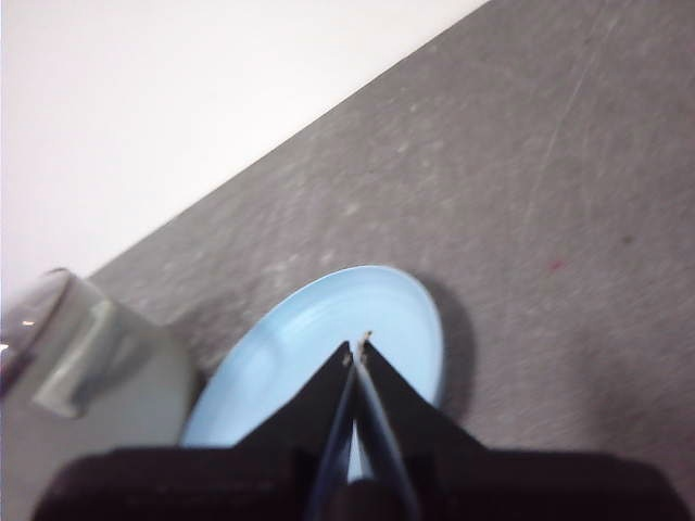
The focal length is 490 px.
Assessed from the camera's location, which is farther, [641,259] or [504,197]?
[504,197]

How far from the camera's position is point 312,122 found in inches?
30.80

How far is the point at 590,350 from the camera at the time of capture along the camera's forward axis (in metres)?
0.23

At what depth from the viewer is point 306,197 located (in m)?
0.57

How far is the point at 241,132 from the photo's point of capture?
2.644 feet

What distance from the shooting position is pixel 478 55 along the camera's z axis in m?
0.54

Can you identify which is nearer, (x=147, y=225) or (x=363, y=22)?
(x=363, y=22)

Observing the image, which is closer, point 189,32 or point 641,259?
point 641,259

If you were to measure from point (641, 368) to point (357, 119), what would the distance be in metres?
0.51

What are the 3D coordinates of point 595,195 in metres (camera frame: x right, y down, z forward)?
(0.141, -0.037, 0.290)

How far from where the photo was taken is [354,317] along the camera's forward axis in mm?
346

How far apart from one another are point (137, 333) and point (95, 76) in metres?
0.59

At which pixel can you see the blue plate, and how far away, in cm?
(316, 337), 36.0 cm

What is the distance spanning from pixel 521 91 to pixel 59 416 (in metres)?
0.42

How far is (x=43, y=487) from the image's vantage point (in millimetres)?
266

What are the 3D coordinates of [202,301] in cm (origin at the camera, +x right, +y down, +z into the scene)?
(-17.2, 4.7, 55.0)

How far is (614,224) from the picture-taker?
0.27 m

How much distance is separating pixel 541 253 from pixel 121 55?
0.71 metres

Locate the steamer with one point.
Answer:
(87, 369)
